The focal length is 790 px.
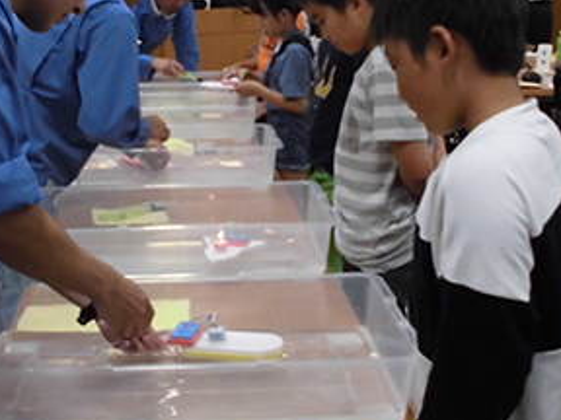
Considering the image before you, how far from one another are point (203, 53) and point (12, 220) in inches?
195

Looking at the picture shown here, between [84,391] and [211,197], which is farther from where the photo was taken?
[211,197]

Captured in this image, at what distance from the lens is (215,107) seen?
8.69 feet

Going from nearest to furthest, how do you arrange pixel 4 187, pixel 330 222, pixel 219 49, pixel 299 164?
pixel 4 187, pixel 330 222, pixel 299 164, pixel 219 49

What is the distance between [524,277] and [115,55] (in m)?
1.08

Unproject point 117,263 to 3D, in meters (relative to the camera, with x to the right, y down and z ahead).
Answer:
(-0.29, 0.10, 1.42)

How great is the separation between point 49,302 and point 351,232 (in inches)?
27.4

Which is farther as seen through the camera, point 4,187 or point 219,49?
point 219,49

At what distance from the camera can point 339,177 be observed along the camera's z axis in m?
1.72

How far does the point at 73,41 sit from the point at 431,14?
1.00 meters

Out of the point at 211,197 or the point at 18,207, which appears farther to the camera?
the point at 211,197

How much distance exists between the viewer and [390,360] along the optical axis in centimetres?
103

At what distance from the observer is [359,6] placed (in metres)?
1.67

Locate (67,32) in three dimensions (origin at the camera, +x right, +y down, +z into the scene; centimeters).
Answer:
(-46, -38, 165)

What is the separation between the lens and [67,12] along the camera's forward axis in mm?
976

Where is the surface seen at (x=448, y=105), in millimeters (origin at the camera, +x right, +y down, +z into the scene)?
(190, -119, 905)

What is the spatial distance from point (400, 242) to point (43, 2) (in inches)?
38.2

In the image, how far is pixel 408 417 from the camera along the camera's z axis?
1.03 metres

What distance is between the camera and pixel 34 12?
0.96 meters

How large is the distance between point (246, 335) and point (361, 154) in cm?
67

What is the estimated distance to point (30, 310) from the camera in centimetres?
122

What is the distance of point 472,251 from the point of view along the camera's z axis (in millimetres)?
791

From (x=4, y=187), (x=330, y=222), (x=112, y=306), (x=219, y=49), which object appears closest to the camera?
(x=4, y=187)
